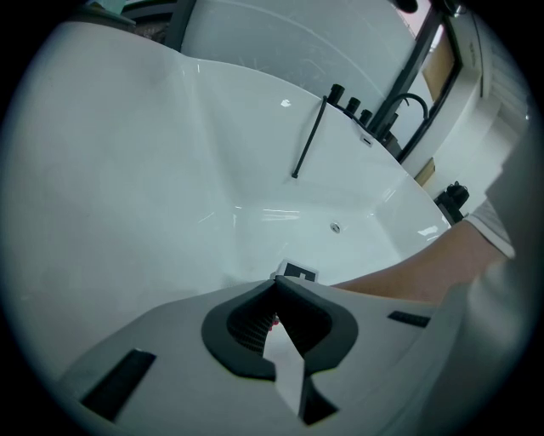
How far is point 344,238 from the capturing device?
1.949 feet

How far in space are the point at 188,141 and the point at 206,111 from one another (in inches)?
3.82

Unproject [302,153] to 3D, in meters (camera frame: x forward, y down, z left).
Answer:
(0.411, -0.228, -0.100)

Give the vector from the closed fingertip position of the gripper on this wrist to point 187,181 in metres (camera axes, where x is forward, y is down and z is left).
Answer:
(0.149, -0.141, 0.207)

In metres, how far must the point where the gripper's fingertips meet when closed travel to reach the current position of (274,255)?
0.34

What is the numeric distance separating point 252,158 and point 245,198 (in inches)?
5.87

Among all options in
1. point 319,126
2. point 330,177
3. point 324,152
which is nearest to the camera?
point 319,126

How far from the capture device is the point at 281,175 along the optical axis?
0.45 metres

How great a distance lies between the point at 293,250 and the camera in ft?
1.54

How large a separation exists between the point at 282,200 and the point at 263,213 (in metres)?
0.10

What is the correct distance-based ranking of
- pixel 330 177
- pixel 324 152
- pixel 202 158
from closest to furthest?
1. pixel 202 158
2. pixel 324 152
3. pixel 330 177

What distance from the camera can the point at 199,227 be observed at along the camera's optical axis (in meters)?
0.29

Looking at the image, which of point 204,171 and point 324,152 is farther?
point 324,152

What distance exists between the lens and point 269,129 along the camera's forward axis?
0.33 metres

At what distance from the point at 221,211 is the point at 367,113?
0.67 metres

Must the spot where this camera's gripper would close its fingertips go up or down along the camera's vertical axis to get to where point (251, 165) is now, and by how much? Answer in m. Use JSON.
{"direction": "up", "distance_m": 0.229}

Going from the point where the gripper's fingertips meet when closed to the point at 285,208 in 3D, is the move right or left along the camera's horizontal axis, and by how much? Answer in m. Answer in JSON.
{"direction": "right", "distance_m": 0.042}

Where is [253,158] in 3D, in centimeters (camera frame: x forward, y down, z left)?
(38.3, -19.3, 6.2)

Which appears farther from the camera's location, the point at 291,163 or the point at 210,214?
the point at 291,163

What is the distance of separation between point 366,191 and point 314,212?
1.219 ft

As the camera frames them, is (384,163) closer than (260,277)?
No

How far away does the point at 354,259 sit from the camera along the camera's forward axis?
55.3 centimetres

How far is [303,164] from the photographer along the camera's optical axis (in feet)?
1.45

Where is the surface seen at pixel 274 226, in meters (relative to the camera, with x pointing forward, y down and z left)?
(0.491, 0.029, -0.006)

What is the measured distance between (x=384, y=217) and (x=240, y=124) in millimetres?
1038

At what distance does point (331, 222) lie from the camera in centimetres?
61.2

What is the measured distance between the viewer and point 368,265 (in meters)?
0.57
